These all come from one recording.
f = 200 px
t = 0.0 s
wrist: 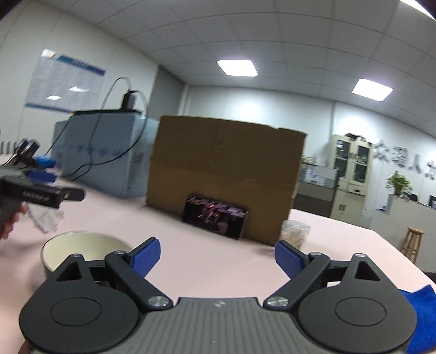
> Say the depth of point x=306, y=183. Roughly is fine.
231 cm
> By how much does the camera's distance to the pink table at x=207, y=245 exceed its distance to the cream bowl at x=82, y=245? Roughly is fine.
21 cm
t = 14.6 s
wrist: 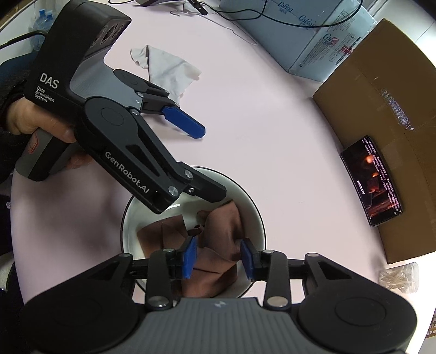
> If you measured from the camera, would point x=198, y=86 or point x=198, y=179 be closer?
Point x=198, y=179
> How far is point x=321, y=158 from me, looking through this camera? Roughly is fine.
34 cm
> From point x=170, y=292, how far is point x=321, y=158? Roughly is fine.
36 cm
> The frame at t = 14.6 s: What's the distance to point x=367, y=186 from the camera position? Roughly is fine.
33 cm
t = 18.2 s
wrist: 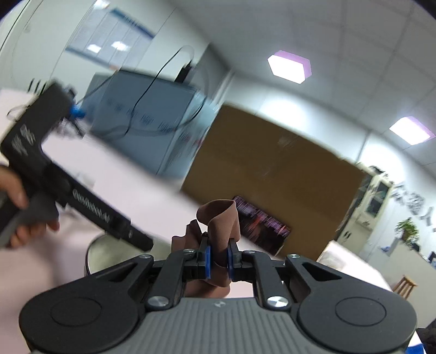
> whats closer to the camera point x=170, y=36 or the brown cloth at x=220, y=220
The brown cloth at x=220, y=220
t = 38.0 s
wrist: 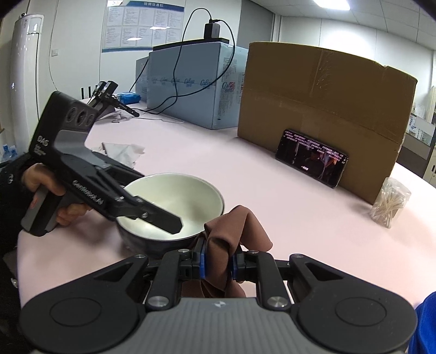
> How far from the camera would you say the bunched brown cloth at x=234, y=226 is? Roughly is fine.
12 cm
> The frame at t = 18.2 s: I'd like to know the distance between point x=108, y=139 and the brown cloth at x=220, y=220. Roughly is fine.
76 cm
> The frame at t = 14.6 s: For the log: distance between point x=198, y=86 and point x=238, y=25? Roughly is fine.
42 cm
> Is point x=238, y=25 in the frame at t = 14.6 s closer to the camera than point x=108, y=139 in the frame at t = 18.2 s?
Yes
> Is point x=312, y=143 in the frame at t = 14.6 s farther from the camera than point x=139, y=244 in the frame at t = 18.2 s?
Yes
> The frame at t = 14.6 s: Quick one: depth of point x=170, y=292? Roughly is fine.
6 cm
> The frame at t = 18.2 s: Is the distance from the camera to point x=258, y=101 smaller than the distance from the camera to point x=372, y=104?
No
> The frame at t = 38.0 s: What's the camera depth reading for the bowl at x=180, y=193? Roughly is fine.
26 cm
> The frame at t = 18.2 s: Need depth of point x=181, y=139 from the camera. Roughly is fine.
62 cm
